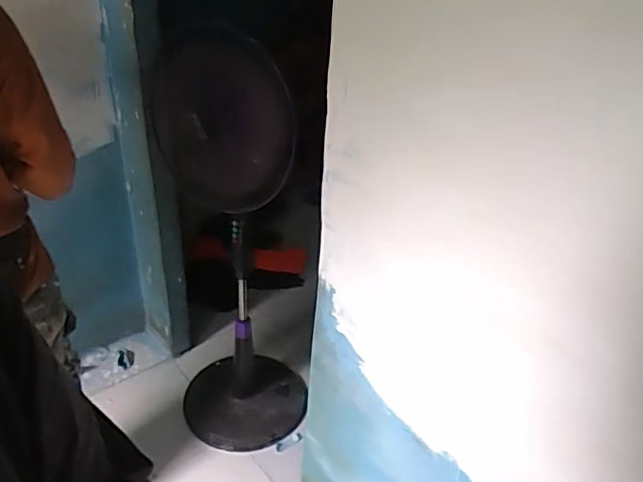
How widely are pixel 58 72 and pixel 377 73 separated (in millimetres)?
1130

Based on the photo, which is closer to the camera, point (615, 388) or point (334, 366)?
point (615, 388)

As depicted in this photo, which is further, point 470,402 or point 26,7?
point 26,7

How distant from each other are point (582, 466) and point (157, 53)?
53.26 inches

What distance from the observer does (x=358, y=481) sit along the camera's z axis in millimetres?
1302

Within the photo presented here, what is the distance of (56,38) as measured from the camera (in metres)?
1.526

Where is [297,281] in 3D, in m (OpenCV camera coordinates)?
(-0.100, 0.167, 2.387)

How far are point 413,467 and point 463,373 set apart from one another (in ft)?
0.876

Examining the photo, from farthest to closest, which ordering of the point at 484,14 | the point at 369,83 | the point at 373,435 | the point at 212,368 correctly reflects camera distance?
the point at 212,368
the point at 373,435
the point at 369,83
the point at 484,14

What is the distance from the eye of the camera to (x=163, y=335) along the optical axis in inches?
80.78

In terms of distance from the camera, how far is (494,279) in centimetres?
88.0

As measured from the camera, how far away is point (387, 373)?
110.6 cm

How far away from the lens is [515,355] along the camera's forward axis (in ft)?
2.903

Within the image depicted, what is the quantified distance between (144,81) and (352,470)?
1150 mm

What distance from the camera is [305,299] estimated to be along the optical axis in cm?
230.4

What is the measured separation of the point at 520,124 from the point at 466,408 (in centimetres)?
50.8

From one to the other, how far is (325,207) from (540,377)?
46.8 centimetres

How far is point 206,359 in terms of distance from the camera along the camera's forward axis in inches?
80.69

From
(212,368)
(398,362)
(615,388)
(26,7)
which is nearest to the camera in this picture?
(615,388)

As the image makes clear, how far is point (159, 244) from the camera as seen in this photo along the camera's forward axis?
6.270 feet

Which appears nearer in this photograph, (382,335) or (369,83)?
(369,83)

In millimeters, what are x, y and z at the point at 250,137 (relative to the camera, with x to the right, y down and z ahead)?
(-195, -283, 1581)

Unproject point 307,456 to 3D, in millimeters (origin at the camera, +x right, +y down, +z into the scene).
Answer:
(-35, 555, 1494)
